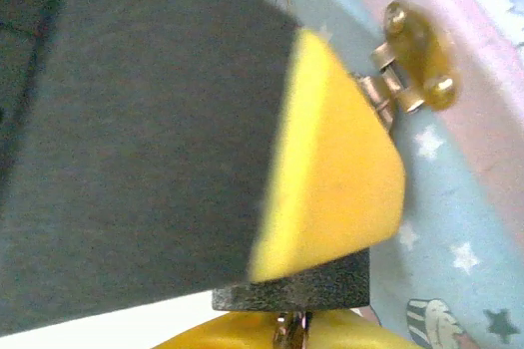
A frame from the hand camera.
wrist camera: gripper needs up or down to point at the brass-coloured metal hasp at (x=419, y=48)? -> Up
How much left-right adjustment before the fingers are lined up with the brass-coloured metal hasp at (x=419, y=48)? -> 2.5 centimetres right
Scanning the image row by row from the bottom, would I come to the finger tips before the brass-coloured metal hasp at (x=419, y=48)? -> Yes
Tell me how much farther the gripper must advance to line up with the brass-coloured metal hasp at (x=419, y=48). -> 1.2 centimetres
